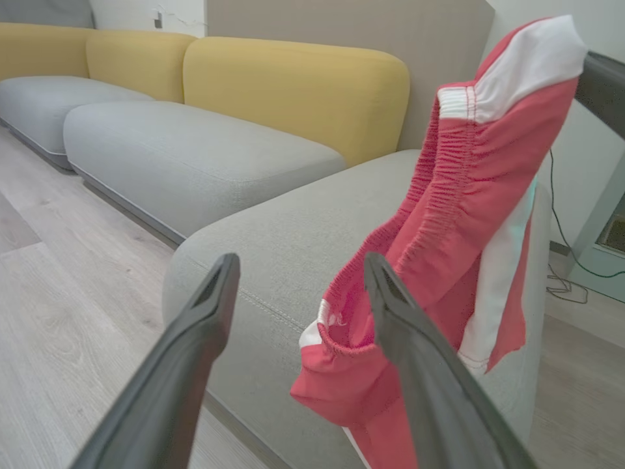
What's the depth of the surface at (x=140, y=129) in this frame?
About 107.2 cm.
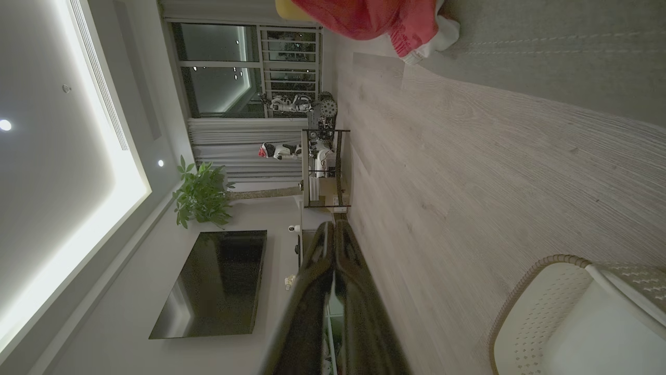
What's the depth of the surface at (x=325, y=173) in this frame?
About 296.1 cm.
